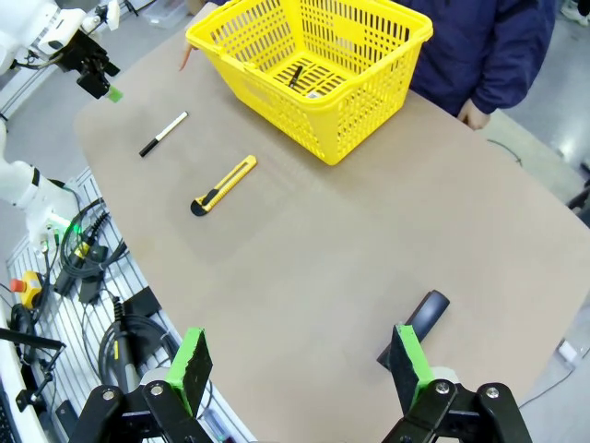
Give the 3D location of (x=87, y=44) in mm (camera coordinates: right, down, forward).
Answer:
(-358, -317, 434)

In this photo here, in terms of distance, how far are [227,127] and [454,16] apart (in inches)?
19.69

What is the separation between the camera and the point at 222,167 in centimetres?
59.6

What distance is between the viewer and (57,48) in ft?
1.24

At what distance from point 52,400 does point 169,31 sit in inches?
117.68

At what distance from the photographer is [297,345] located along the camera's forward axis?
44.7 centimetres

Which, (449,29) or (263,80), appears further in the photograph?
(449,29)

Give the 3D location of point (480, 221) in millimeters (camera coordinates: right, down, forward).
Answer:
(283, -14, 461)

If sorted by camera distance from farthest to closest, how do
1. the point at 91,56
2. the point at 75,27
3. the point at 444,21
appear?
the point at 444,21, the point at 91,56, the point at 75,27

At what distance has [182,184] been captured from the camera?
60.2cm

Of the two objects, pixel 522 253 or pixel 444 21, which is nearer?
pixel 522 253

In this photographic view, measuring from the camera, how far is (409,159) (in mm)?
527

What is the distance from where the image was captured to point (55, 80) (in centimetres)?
279.7

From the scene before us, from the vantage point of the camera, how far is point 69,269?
0.71 m

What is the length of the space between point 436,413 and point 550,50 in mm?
2836

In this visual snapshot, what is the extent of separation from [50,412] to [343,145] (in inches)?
37.11

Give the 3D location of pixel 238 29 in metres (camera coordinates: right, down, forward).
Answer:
(-0.110, -0.381, 0.558)

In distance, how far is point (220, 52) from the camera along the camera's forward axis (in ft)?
1.48

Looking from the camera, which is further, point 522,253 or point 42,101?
point 42,101

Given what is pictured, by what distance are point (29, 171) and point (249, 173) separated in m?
0.59

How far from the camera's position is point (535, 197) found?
0.45m

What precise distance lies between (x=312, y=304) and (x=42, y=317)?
0.78 metres

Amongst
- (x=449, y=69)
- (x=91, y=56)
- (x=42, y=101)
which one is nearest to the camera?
(x=91, y=56)
